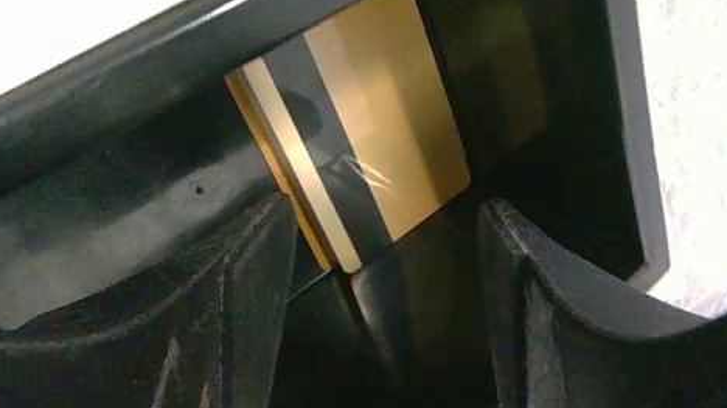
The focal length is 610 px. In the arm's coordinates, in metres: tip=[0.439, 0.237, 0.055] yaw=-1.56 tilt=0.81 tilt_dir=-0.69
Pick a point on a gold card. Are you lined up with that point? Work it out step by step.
Gold card: pixel (347, 110)
Where the gripper would land if lowered straight down: (328, 161)
Gap right in the picture ~ 0.007 m
Gap up in the picture ~ 0.014 m
Picture right, in the arm's axes = (cos(yaw), sin(yaw)) = (cos(-1.56), sin(-1.56)) = (0.011, -1.000)
Picture up, in the arm's axes = (-sin(yaw), cos(yaw)) = (1.000, 0.011)
Move = gap right * picture right + gap up * picture up = 0.007 * (0.011, -1.000) + 0.014 * (1.000, 0.011) = (0.014, -0.007) m
Goal = tip + move = (0.439, 0.237) + (0.014, -0.007) = (0.453, 0.230) m
Distance to move = sqrt(0.014**2 + (-0.007)**2) = 0.016 m
Lined up (within 0.02 m)? 0.016 < 0.02, so yes
